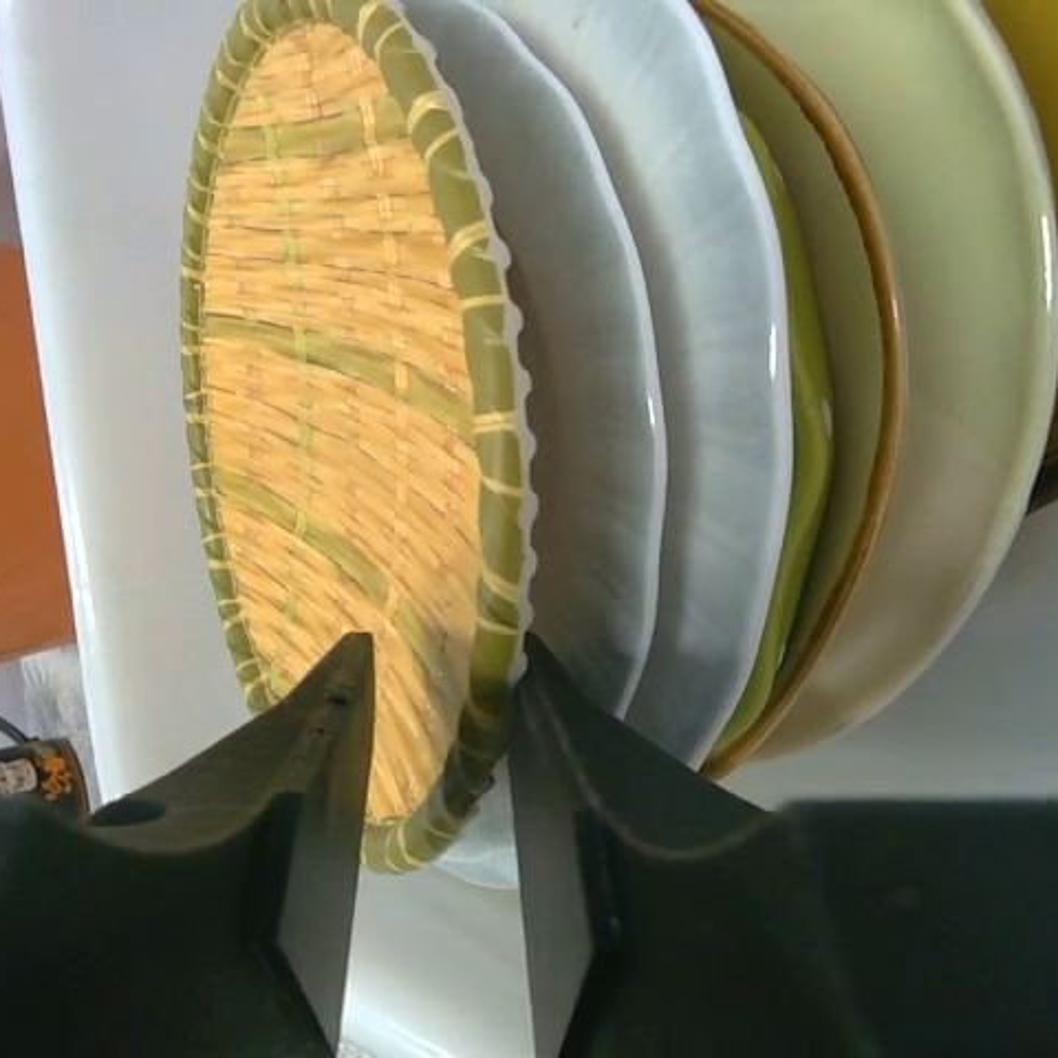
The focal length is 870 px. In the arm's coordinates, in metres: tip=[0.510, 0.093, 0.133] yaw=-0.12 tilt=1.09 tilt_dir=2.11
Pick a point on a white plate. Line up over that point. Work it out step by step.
White plate: at (640, 67)
Spot straight below the gripper: (440, 650)
Gap right in the picture ~ 0.034 m
Gap up in the picture ~ 0.088 m
Picture right, in the arm's axes = (cos(yaw), sin(yaw)) = (cos(-0.12), sin(-0.12)) = (0.993, -0.120)
Picture up, in the arm's axes = (-sin(yaw), cos(yaw)) = (0.120, 0.993)
Move = gap right * picture right + gap up * picture up = 0.034 * (0.993, -0.120) + 0.088 * (0.120, 0.993) = (0.044, 0.083) m
Target = tip + move = (0.510, 0.093) + (0.044, 0.083) = (0.554, 0.176) m
Length of the move = sqrt(0.044**2 + 0.083**2) = 0.094 m
Lined up before moving (within 0.02 m)? 0.094 >= 0.02, so no
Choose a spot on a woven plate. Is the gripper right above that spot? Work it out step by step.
Woven plate: at (355, 384)
Spot straight below the gripper: (440, 650)
Gap right in the picture ~ -0.036 m
Gap up in the picture ~ 0.047 m
Picture right, in the arm's axes = (cos(yaw), sin(yaw)) = (cos(-0.12), sin(-0.12)) = (0.993, -0.120)
Picture up, in the arm's axes = (-sin(yaw), cos(yaw)) = (0.120, 0.993)
Move = gap right * picture right + gap up * picture up = -0.036 * (0.993, -0.120) + 0.047 * (0.120, 0.993) = (-0.030, 0.051) m
Target = tip + move = (0.510, 0.093) + (-0.030, 0.051) = (0.480, 0.144) m
Length of the move = sqrt((-0.030)**2 + 0.051**2) = 0.059 m
Lined up (within 0.02 m)? 0.059 >= 0.02, so no
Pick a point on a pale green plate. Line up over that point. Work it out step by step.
Pale green plate: at (812, 419)
Spot straight below the gripper: (440, 650)
Gap right in the picture ~ 0.047 m
Gap up in the picture ~ 0.039 m
Picture right, in the arm's axes = (cos(yaw), sin(yaw)) = (cos(-0.12), sin(-0.12)) = (0.993, -0.120)
Picture up, in the arm's axes = (-sin(yaw), cos(yaw)) = (0.120, 0.993)
Move = gap right * picture right + gap up * picture up = 0.047 * (0.993, -0.120) + 0.039 * (0.120, 0.993) = (0.051, 0.033) m
Target = tip + move = (0.510, 0.093) + (0.051, 0.033) = (0.561, 0.126) m
Length of the move = sqrt(0.051**2 + 0.033**2) = 0.061 m
Lined up before moving (within 0.02 m)? 0.061 >= 0.02, so no
